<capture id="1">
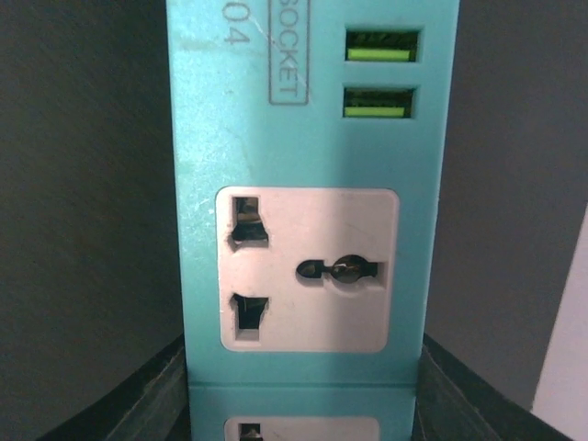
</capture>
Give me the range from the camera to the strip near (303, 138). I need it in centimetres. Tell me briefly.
Close to 6.8 cm.
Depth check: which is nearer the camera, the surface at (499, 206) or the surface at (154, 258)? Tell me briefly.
Should be the surface at (154, 258).
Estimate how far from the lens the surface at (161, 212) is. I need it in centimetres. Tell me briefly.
About 10.6 cm from the camera.
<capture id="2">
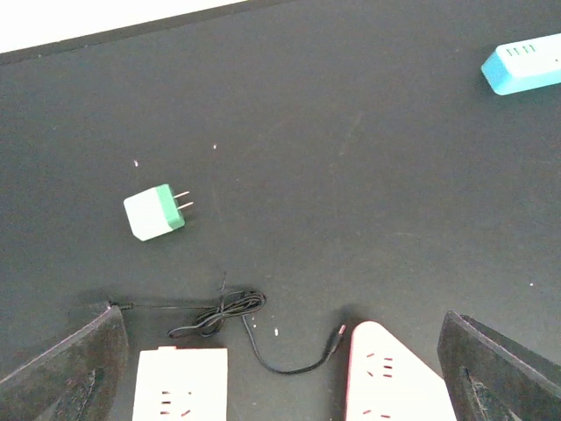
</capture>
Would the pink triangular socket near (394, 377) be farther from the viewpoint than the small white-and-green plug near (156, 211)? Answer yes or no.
no
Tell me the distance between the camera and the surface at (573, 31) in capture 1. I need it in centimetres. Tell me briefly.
15.1 cm from the camera.
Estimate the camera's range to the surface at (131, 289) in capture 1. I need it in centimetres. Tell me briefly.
11.0 cm from the camera.
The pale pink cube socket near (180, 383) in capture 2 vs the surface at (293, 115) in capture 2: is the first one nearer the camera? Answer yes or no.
yes
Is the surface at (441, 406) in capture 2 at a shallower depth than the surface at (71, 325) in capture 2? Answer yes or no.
yes
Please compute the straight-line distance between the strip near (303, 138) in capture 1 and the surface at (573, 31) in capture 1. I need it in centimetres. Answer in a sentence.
I'd say 15.8 cm.
